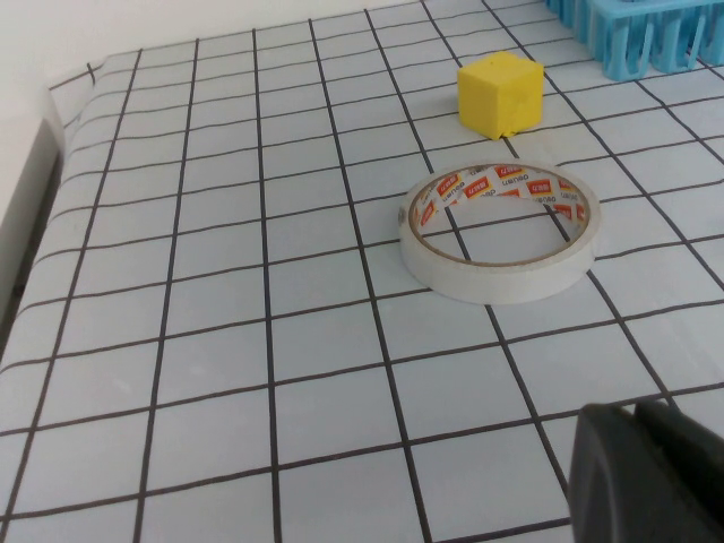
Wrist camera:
What width must the gripper clear to close on the tape roll at (539, 277)?
1. 32.3 centimeters 2. 60.6 centimeters 3. 9.2 centimeters 4. 17.3 centimeters
-> 3. 9.2 centimeters
Depth estimate for the tape roll at (539, 277), please.
1. 30.5 centimeters 2. 14.5 centimeters 3. 64.2 centimeters 4. 6.9 centimeters
-> 1. 30.5 centimeters
